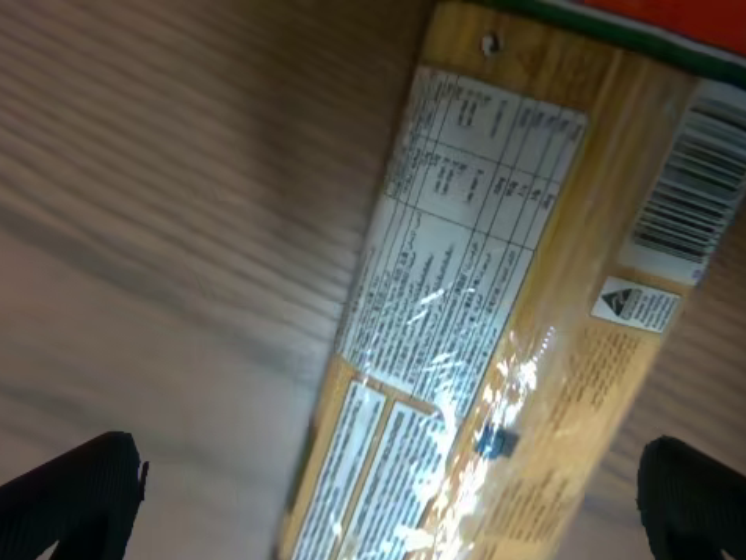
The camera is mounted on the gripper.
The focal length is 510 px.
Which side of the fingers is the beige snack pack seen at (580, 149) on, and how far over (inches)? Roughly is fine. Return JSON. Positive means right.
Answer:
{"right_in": 2}
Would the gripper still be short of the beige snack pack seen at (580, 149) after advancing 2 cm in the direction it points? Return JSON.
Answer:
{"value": true}
